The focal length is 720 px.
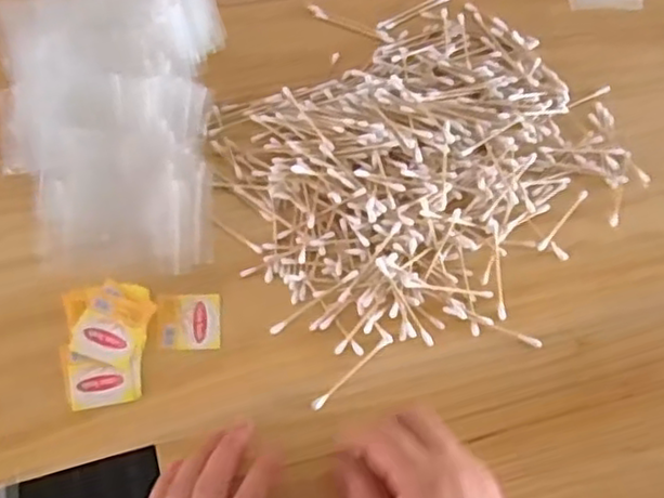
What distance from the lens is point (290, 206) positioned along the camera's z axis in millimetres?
533

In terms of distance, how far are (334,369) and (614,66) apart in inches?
14.35

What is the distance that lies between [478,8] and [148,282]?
0.39 m

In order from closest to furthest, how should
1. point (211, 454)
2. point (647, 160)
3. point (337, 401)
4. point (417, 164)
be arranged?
point (211, 454) < point (337, 401) < point (417, 164) < point (647, 160)

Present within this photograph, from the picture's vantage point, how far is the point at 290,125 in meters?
0.55

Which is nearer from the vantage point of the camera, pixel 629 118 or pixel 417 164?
pixel 417 164

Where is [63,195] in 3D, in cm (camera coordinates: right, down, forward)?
(-19.4, -3.9, 50.7)

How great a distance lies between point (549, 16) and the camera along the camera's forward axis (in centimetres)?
64.4

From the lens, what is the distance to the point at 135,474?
44.2 centimetres

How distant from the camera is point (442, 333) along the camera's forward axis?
0.51m

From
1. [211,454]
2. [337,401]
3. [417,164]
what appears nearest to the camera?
[211,454]

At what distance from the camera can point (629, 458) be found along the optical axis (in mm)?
486

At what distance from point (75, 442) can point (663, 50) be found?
568 millimetres

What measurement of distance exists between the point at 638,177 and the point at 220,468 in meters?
0.39

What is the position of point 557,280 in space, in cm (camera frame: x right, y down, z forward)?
(16.4, 2.3, 53.9)

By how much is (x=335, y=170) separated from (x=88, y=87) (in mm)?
197

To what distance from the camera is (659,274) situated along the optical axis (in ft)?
1.81

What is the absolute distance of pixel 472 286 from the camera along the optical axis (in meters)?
0.53

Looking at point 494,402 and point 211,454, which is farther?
point 494,402

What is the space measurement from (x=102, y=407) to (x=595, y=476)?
12.59 inches

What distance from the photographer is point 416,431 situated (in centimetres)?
41.6

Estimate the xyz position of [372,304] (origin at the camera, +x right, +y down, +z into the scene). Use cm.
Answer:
(2.7, 3.8, 50.1)
